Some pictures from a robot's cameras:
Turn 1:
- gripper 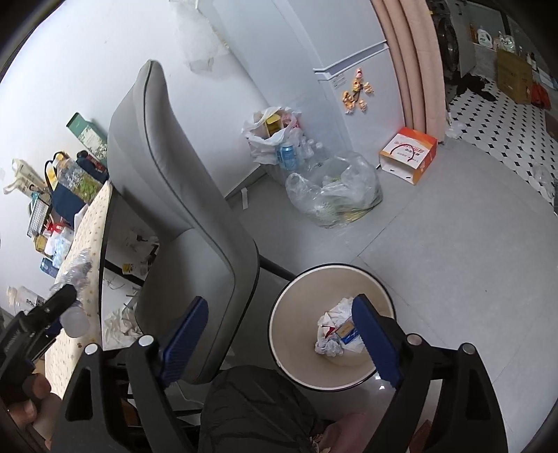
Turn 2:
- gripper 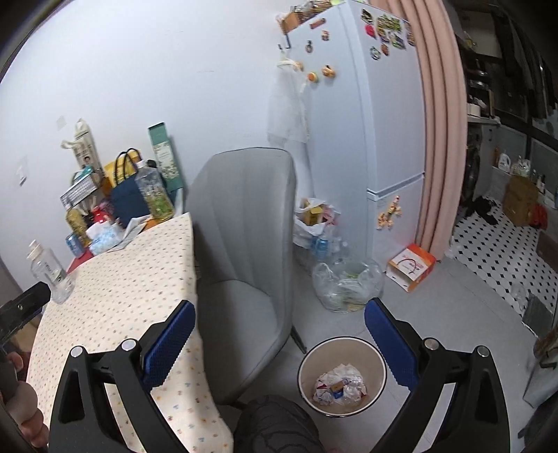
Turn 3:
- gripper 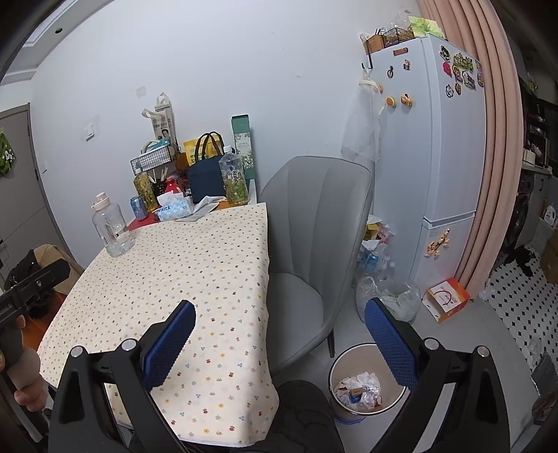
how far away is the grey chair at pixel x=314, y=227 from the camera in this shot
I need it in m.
0.736 m
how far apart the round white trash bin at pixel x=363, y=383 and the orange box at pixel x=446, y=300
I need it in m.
0.751 m
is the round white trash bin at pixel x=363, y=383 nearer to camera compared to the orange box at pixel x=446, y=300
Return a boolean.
true
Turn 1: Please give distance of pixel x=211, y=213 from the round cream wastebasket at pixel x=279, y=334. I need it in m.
0.274 m
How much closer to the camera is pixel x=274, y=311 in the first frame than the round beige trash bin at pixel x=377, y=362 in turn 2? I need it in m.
0.078 m
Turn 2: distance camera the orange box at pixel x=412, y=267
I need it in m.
1.059 m
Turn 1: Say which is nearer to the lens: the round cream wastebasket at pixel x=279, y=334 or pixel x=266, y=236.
the round cream wastebasket at pixel x=279, y=334
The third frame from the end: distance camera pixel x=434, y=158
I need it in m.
0.821 m
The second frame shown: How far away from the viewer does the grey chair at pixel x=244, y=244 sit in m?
0.702 m
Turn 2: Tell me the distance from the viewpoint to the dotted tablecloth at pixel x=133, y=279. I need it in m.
0.448 m
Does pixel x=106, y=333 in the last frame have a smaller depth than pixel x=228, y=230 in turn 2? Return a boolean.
true
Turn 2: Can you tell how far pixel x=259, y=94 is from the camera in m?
0.954 m
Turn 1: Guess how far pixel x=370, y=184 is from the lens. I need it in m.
0.711 m
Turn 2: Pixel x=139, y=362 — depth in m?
0.060 m
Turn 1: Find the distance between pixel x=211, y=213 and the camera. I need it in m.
0.357 m
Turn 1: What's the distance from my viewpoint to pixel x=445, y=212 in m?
0.697 m
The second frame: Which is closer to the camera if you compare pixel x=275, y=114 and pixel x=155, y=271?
pixel x=155, y=271
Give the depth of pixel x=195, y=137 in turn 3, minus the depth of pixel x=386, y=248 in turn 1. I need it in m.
0.268 m
